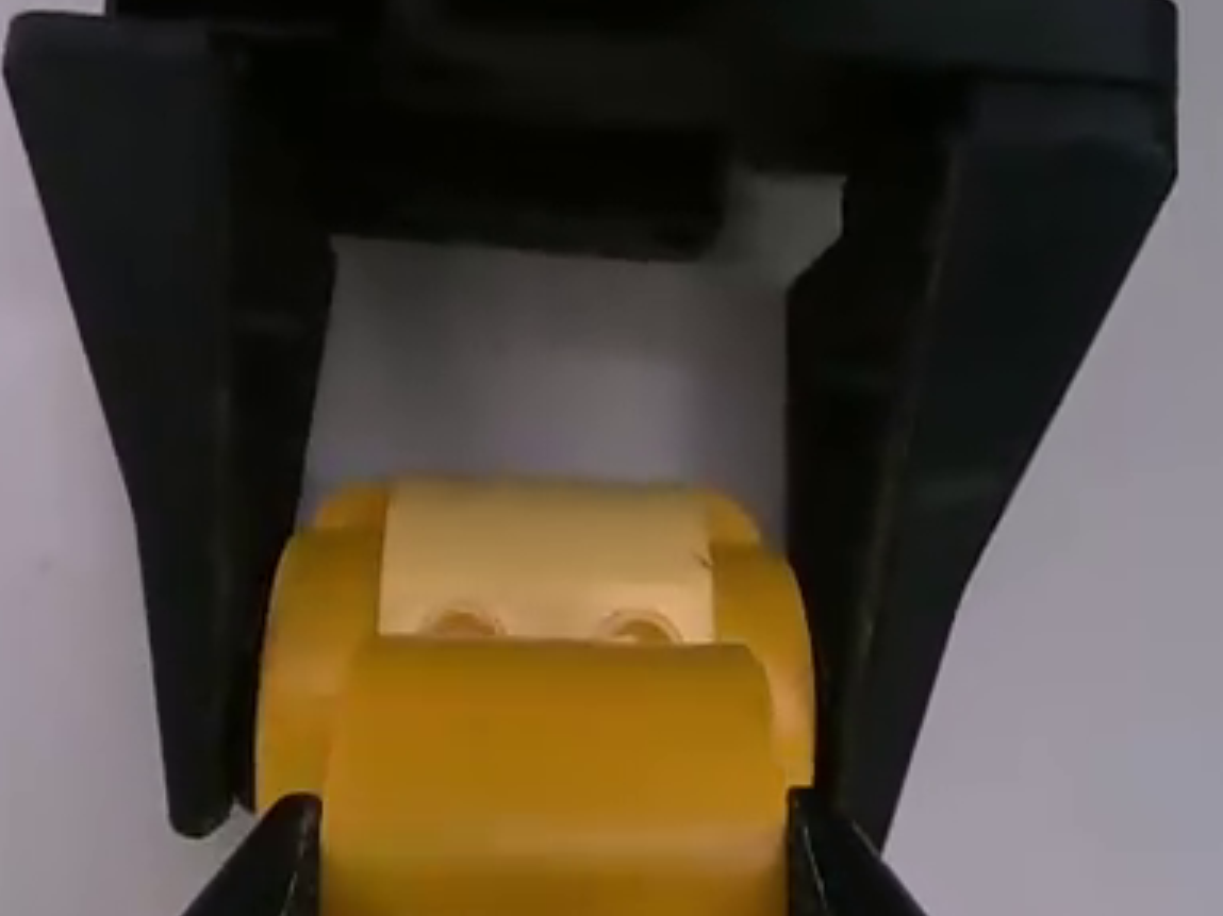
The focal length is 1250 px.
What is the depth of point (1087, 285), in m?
0.111
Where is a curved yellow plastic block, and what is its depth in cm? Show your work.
Position in the image: (547, 818)
Edges: (320, 825), (790, 825)
Size in pixels = 790 - 320 = 470 px
True size ≈ 3.3 cm
Depth = focal length · true size / size in pixels = 1250 · 3.3 / 470 = 8.8 cm
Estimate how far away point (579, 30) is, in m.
0.107
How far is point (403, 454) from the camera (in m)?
0.166
